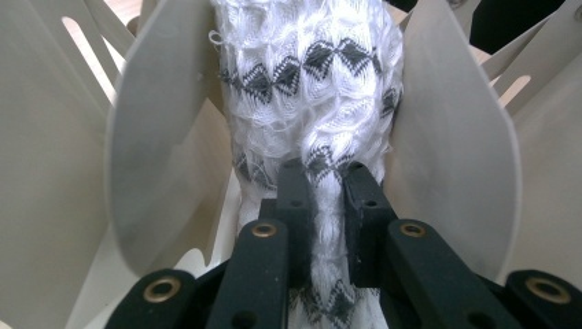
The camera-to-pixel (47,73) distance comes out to 14.0 cm.
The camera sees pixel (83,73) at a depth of 14.4 cm.
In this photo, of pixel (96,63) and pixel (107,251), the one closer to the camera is pixel (96,63).
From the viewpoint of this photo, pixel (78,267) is 18.1 cm away.
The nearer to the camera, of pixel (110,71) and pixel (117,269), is pixel (110,71).
